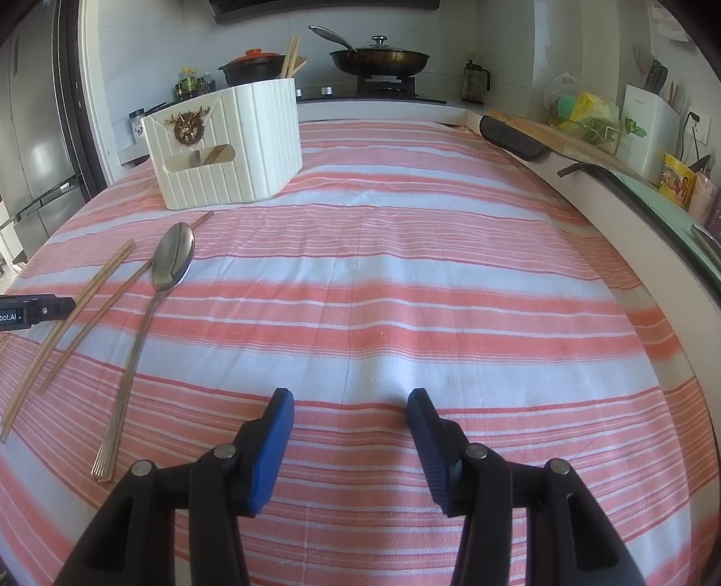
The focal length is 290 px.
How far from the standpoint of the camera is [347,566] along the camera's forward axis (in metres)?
0.07

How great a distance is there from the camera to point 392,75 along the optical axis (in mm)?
731

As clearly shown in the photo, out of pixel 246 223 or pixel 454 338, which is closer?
pixel 454 338

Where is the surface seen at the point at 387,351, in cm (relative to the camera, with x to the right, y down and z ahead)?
(1.4, 2.9, 14.3)

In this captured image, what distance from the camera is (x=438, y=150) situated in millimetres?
416

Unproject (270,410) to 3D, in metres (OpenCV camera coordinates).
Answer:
(-0.032, 0.042, 0.094)

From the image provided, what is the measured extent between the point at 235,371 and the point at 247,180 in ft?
0.68

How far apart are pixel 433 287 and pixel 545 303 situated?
8.0cm

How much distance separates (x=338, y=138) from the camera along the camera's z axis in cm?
47.3

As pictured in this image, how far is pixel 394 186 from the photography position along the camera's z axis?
29.3 centimetres

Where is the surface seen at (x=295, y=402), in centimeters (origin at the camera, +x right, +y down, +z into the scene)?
(-2.9, 4.9, 12.3)

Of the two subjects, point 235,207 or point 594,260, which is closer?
point 594,260

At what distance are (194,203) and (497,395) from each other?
1.093 feet

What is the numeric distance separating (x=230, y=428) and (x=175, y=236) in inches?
6.51

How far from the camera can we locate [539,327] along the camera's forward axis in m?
0.15

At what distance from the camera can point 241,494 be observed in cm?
5.7

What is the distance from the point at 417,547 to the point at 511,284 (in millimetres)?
167

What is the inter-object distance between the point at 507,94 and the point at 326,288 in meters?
1.02

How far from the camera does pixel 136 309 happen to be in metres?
0.17

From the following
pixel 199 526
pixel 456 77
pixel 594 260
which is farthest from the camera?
pixel 456 77

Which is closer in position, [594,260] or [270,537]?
[270,537]

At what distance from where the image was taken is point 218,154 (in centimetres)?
24.3

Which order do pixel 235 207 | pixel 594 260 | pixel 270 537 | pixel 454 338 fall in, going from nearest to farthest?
1. pixel 270 537
2. pixel 454 338
3. pixel 594 260
4. pixel 235 207
